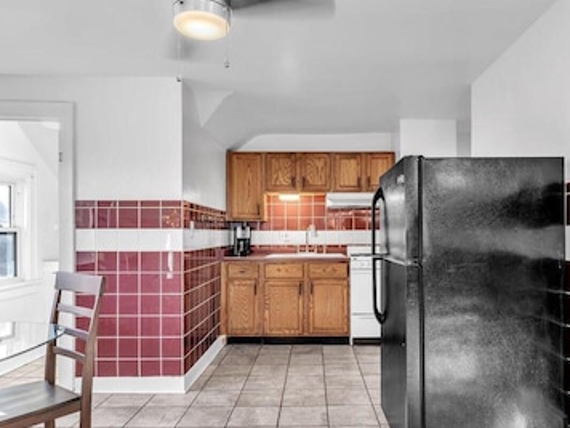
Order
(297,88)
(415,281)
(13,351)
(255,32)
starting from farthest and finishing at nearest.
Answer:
(297,88)
(255,32)
(415,281)
(13,351)

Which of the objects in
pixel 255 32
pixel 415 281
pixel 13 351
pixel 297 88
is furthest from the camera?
pixel 297 88

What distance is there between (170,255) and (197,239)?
528mm

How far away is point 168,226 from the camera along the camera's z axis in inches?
142

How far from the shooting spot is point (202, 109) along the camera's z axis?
163 inches

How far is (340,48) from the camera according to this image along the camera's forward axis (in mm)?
2987

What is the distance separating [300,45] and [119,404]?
265cm

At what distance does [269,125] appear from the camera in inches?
196

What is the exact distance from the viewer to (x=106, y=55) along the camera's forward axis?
10.5 ft

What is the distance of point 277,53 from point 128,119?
127 centimetres

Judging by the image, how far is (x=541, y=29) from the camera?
96.2 inches

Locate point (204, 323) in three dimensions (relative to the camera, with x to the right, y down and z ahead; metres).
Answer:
(-0.70, 0.97, 4.22)

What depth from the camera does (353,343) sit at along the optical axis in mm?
4814

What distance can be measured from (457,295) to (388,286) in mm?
562

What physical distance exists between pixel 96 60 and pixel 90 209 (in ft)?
3.44

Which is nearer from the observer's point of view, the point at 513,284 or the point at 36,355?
the point at 513,284

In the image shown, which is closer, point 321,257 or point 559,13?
point 559,13

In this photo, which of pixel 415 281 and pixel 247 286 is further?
pixel 247 286

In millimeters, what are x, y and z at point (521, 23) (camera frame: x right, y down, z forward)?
(1298, -1038, 2550)

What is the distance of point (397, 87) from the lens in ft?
12.3

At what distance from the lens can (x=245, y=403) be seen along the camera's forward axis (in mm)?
3249

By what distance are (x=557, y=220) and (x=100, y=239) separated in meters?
3.02

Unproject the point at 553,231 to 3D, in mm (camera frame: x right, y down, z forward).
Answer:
(1260, 84, 2125)
